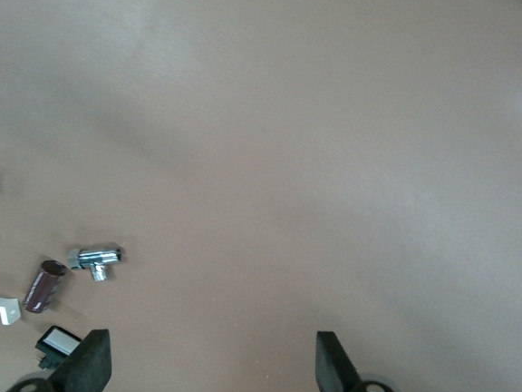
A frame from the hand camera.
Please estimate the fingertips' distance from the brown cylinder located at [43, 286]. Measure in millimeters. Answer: 332 mm
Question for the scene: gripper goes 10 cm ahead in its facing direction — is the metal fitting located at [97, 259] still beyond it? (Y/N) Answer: Y
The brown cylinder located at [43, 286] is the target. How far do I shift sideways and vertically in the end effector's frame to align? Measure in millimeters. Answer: left 217 mm; down 41 mm
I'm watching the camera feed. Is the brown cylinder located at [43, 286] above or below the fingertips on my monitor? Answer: above
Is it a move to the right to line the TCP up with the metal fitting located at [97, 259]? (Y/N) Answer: N
